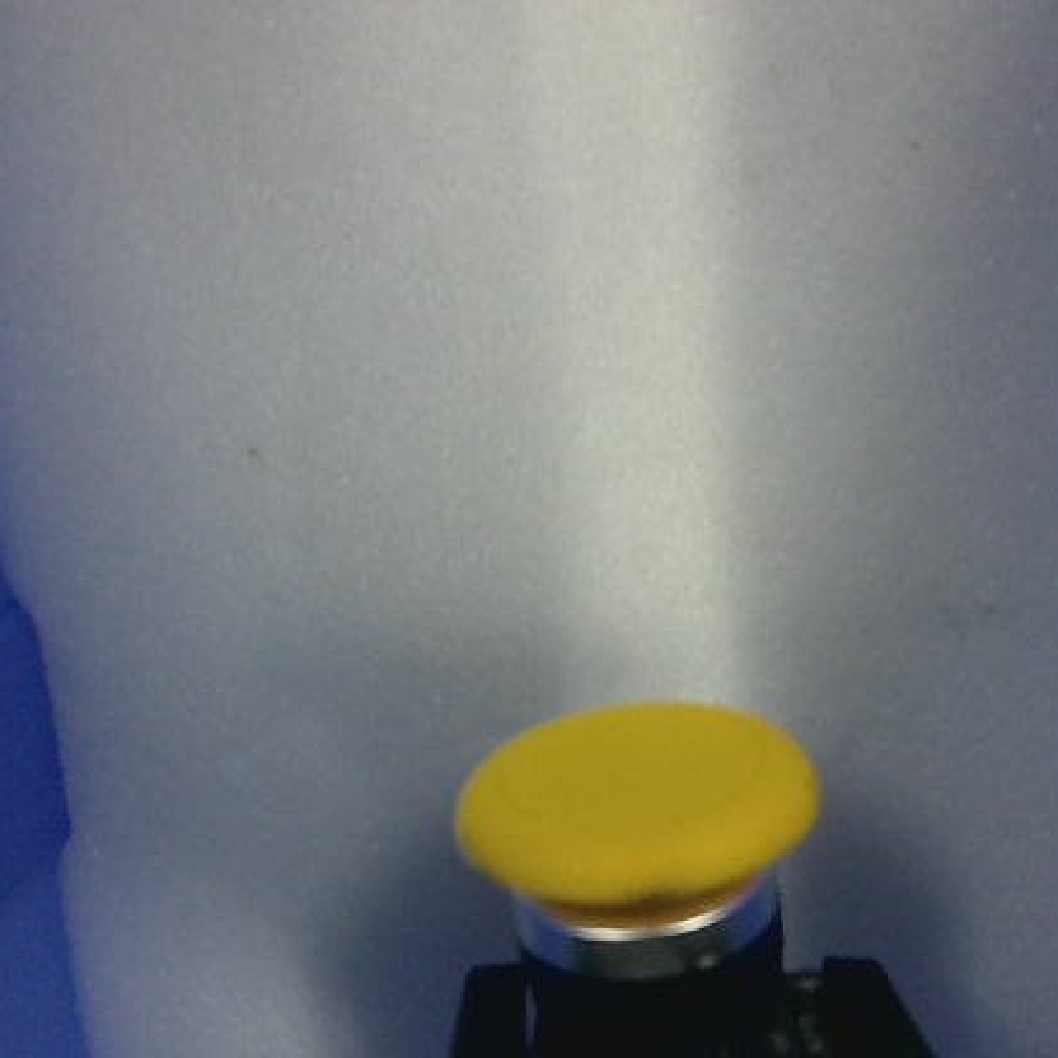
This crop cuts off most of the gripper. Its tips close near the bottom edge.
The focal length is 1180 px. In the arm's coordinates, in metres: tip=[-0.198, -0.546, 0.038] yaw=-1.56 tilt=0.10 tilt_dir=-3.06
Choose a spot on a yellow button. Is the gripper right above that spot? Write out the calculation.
Yellow button: pixel (652, 807)
Spot straight below the gripper: (677, 1044)
Error right in the image ≈ -0.005 m
Error up in the image ≈ 0.042 m
Image right, in the arm's axes = (cos(yaw), sin(yaw)) = (cos(-1.56), sin(-1.56)) = (0.011, -1.000)
Image up, in the arm's axes = (-sin(yaw), cos(yaw)) = (1.000, 0.011)
Move = error right × image right + error up × image up = -0.005 × (0.011, -1.000) + 0.042 × (1.000, 0.011) = (0.042, 0.005) m
Target = tip + move = (-0.198, -0.546) + (0.042, 0.005) = (-0.156, -0.541) m
Length of the move = √(0.042² + 0.005²) = 0.042 m
Lined up (within 0.02 m)? 0.042 ≥ 0.02, so no
